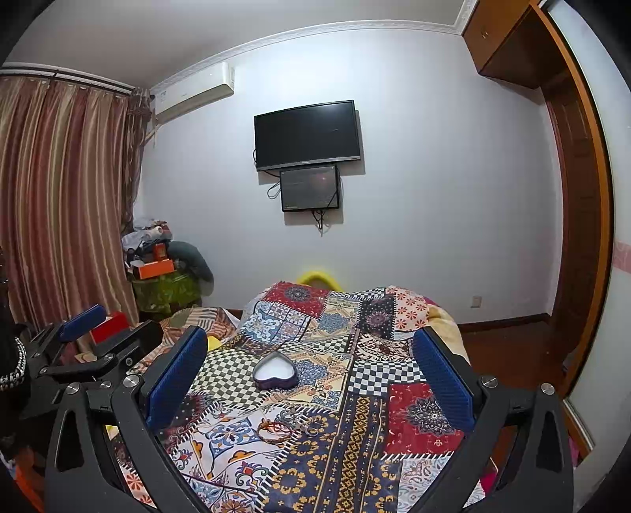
Prompt: depth of the box at pixel x=275, y=373
I need it in cm.
Response: The camera is 51.5 cm from the box at pixel x=275, y=373.

Prompt: the depth at the surface at x=333, y=189 (cm)?
Response: Approximately 154.5 cm.

Prompt: Identify whichever of the surface at x=321, y=247 and the surface at x=217, y=360 lies farther from the camera.
Response: It's the surface at x=321, y=247.

Prompt: Check: the surface at x=390, y=457 nearer than 63 cm to camera? True or false?
Response: True.

Prompt: Estimate the distance between the camera and the surface at x=180, y=155. I need it in cm.
Response: Its depth is about 184.2 cm.

Prompt: Looking at this photo, what's the depth of the surface at x=154, y=386 (cm)?
Response: 6.6 cm, roughly.

